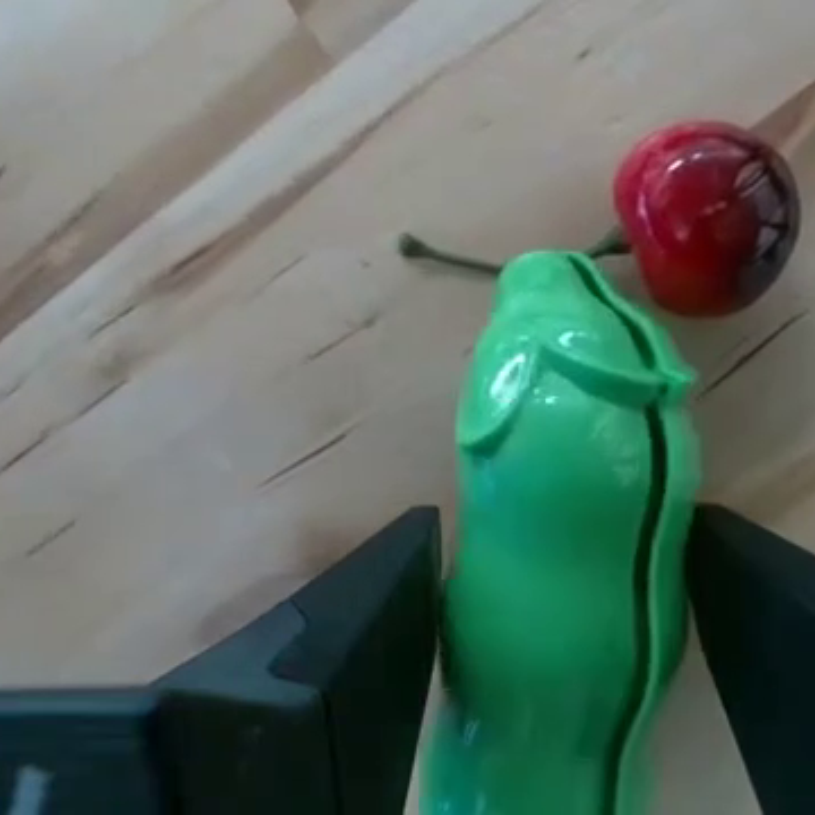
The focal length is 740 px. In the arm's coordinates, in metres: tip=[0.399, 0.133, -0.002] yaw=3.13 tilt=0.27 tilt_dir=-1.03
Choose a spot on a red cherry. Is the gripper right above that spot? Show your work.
Red cherry: at (707, 213)
Spot straight below the gripper: (566, 535)
Error right in the picture ~ 0.016 m
Error up in the picture ~ 0.045 m
Picture right, in the arm's axes = (cos(yaw), sin(yaw)) = (cos(3.13), sin(3.13)) = (-1.000, 0.012)
Picture up, in the arm's axes = (-sin(yaw), cos(yaw)) = (-0.012, -1.000)
Move = error right * picture right + error up * picture up = 0.016 * (-1.000, 0.012) + 0.045 * (-0.012, -1.000) = (-0.017, -0.045) m
Target = tip + move = (0.399, 0.133) + (-0.017, -0.045) = (0.382, 0.088) m
Length of the move = sqrt((-0.017)**2 + (-0.045)**2) = 0.048 m
Lined up (within 0.02 m)? 0.048 >= 0.02, so no
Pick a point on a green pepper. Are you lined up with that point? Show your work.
Green pepper: at (564, 521)
Spot straight below the gripper: (566, 535)
Error right in the picture ~ 0.001 m
Error up in the picture ~ 0.009 m
Picture right, in the arm's axes = (cos(yaw), sin(yaw)) = (cos(3.13), sin(3.13)) = (-1.000, 0.012)
Picture up, in the arm's axes = (-sin(yaw), cos(yaw)) = (-0.012, -1.000)
Move = error right * picture right + error up * picture up = 0.001 * (-1.000, 0.012) + 0.009 * (-0.012, -1.000) = (-0.001, -0.009) m
Target = tip + move = (0.399, 0.133) + (-0.001, -0.009) = (0.398, 0.124) m
Length of the move = sqrt((-0.001)**2 + (-0.009)**2) = 0.009 m
Lined up (within 0.02 m)? 0.009 < 0.02, so yes
